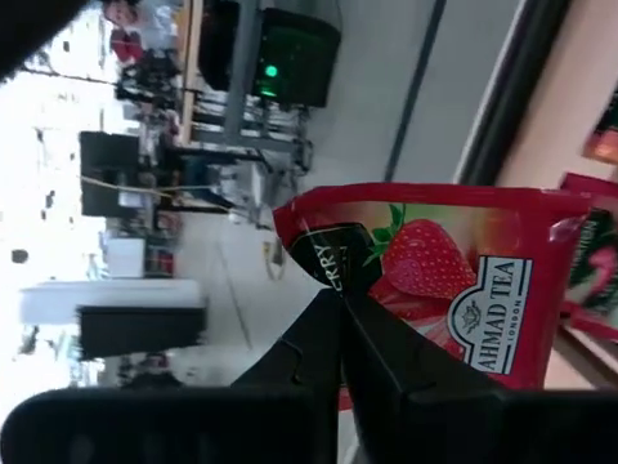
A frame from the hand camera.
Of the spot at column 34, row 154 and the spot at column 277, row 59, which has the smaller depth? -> the spot at column 277, row 59
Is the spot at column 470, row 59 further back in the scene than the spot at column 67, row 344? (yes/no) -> no
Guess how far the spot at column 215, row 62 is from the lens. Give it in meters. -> 2.65 m
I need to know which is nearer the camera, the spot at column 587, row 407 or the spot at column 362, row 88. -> the spot at column 587, row 407
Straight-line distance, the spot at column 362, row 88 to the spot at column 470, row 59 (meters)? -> 0.76 m
